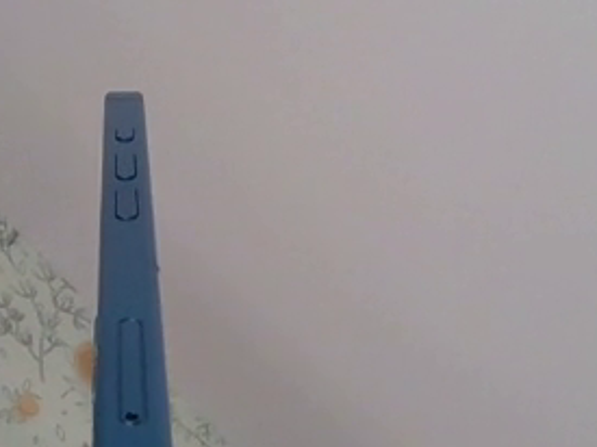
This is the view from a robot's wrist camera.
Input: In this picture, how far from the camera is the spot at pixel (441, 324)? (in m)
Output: 0.509 m
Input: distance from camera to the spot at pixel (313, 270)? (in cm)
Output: 52.3 cm
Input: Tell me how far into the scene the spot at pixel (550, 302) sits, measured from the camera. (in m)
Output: 0.485 m
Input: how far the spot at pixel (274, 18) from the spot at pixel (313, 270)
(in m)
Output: 0.137 m
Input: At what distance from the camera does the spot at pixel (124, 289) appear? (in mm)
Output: 116 mm
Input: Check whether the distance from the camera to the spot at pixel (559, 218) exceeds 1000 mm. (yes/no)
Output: no
